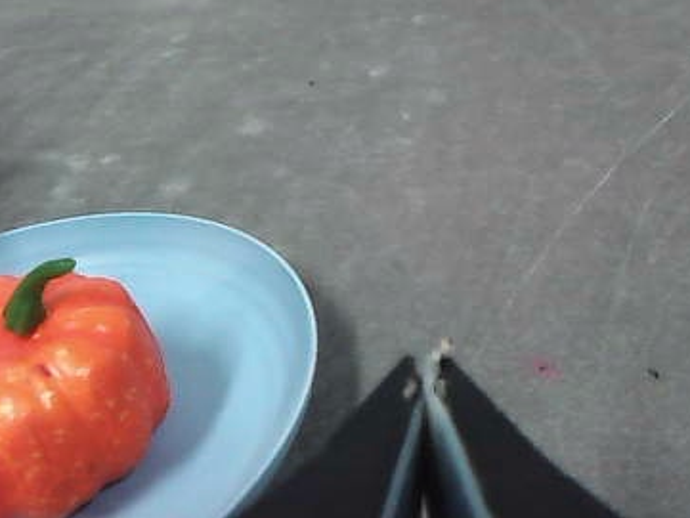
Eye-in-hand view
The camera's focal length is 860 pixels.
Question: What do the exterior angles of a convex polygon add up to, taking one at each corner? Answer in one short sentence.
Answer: They always add up to 360 degrees.

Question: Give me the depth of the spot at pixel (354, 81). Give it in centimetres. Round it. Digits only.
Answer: 50

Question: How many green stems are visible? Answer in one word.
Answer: One

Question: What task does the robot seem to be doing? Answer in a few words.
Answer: Likely placing or picking up a toy vegetable

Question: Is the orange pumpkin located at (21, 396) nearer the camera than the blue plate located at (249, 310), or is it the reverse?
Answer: orange pumpkin

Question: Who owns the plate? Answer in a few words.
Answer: Can't tell from the photo

